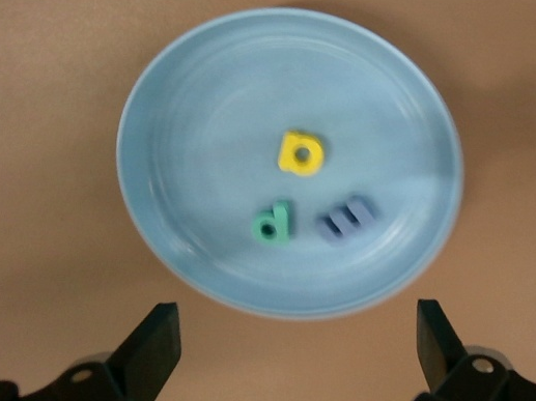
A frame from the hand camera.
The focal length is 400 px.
Would the blue plate make it through a 470 millimetres-wide passage? Write 1 for yes and 0 for no.
Answer: 1
Quick one: depth of the blue plate, in millimetres? No need to be exact. Tell me briefly.
Answer: The depth of the blue plate is 243 millimetres.
